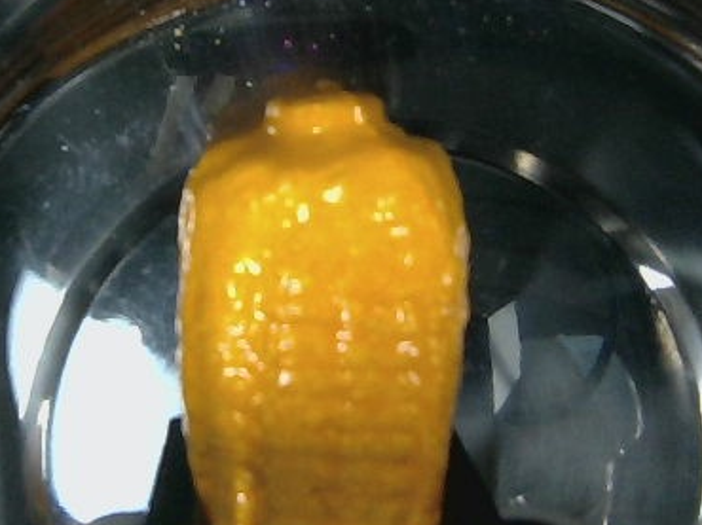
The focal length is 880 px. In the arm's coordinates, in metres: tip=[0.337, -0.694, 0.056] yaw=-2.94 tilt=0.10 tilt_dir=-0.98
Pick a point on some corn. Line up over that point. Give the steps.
Corn: pixel (325, 340)
Going straight down, the gripper lands at: (308, 474)
Offset right in the image ≈ 0.002 m
Offset up in the image ≈ 0.032 m
Image right, in the arm's axes = (cos(yaw), sin(yaw)) = (cos(-2.94), sin(-2.94)) = (-0.980, -0.200)
Image up, in the arm's axes = (-sin(yaw), cos(yaw)) = (0.200, -0.980)
Move = offset right * image right + offset up * image up = 0.002 * (-0.980, -0.200) + 0.032 * (0.200, -0.980) = (0.004, -0.032) m
Target = tip + move = (0.337, -0.694) + (0.004, -0.032) = (0.341, -0.726) m
Distance to move = sqrt(0.004^2 + (-0.032)^2) = 0.032 m
Lined up to begin with (within 0.02 m)? 0.032 >= 0.02, so no
